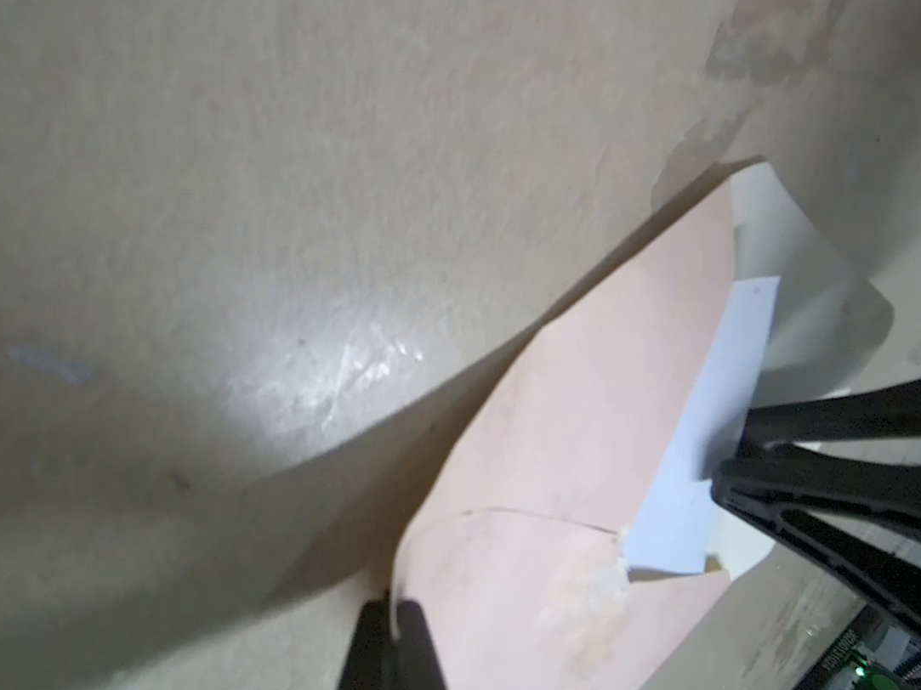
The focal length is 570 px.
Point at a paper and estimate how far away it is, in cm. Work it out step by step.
Pixel: (672, 532)
Edges: (657, 572), (778, 288)
Size in pixels = sqrt((778 - 657)^2 + (572 - 288)^2) = 309 px
Actual size ≈ 8.3 cm
Distance from the camera = focal length * actual size / size in pixels = 570 * 8.3 / 309 = 15.3 cm
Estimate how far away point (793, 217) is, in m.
0.148
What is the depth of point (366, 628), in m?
0.084
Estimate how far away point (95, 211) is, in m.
0.061
